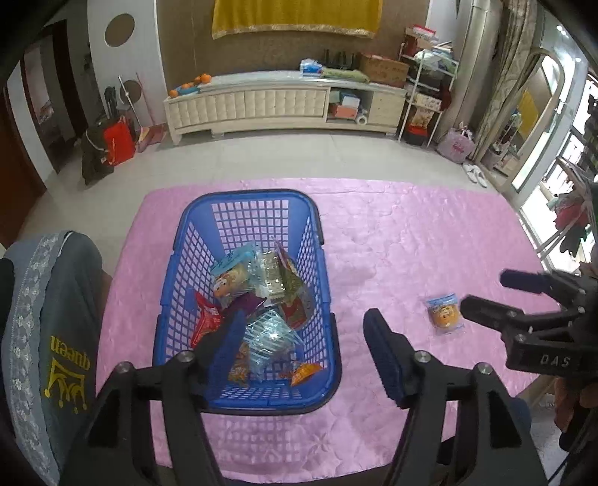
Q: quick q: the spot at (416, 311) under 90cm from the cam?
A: yes
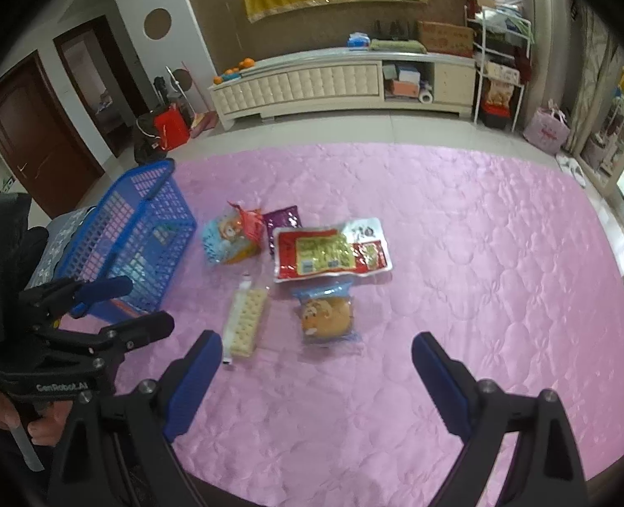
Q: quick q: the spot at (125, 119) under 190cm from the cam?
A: no
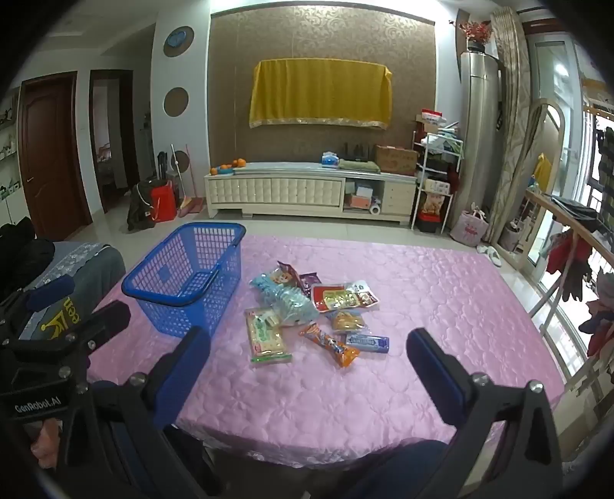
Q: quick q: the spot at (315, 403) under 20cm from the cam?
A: no
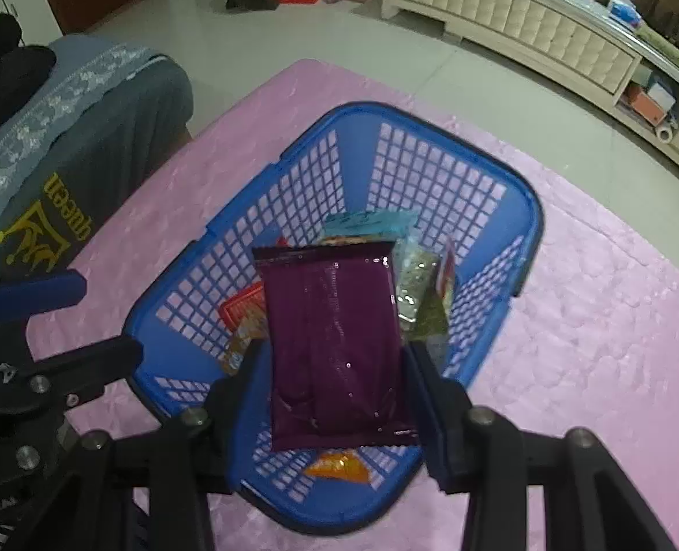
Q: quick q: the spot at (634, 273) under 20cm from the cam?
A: no
